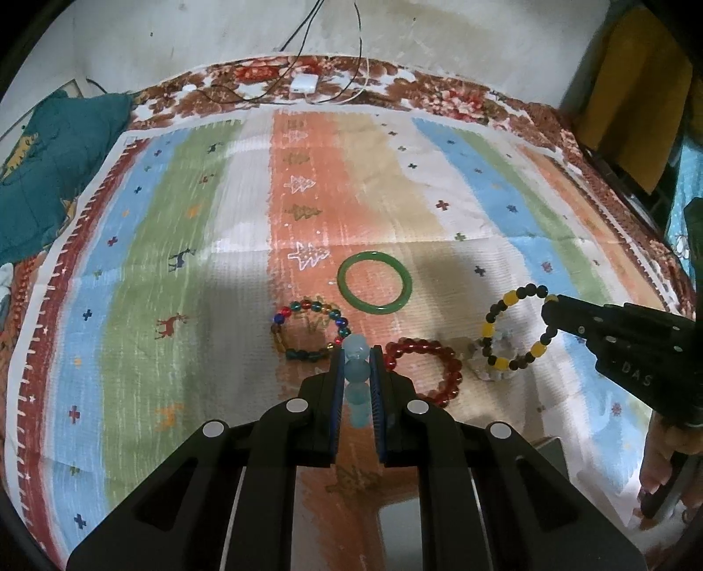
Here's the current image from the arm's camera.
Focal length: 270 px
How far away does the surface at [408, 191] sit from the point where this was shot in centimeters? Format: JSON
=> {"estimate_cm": 36.8}
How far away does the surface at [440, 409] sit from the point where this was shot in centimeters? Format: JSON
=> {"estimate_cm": 7.6}
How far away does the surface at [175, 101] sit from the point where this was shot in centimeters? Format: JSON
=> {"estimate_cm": 48.0}
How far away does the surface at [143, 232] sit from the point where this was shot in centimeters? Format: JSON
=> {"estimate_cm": 26.2}
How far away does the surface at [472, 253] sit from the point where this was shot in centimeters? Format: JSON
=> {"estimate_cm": 31.4}
